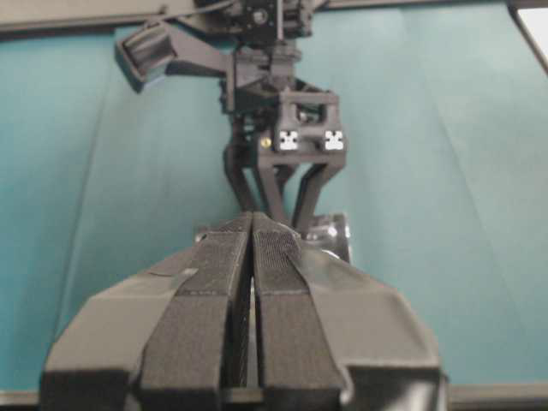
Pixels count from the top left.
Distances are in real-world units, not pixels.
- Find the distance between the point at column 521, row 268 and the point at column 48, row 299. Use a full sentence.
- Taking depth into account, the point at column 521, row 268 and the point at column 48, row 299 are 34.0 cm apart.
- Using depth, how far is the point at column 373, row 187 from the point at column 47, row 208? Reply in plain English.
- Straight-line distance, the point at column 373, row 187 to the point at column 47, row 208: 27.1 cm.
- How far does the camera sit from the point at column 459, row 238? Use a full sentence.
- The point at column 459, row 238 lies at roughly 40.0 cm from the camera.
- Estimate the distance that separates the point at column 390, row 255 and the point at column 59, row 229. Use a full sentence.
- In the real scene, the point at column 390, row 255 and the point at column 59, row 229 are separated by 26.1 cm, point to point.
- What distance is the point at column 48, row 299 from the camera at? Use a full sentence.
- The camera's distance to the point at column 48, row 299 comes out to 39.7 cm.
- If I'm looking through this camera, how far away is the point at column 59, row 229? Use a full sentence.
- In camera coordinates, the point at column 59, row 229 has a depth of 44.0 cm.
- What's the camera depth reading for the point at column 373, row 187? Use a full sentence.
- The point at column 373, row 187 lies at roughly 43.5 cm from the camera.
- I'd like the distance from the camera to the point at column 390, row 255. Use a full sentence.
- From where the picture was taken, the point at column 390, row 255 is about 39.1 cm away.
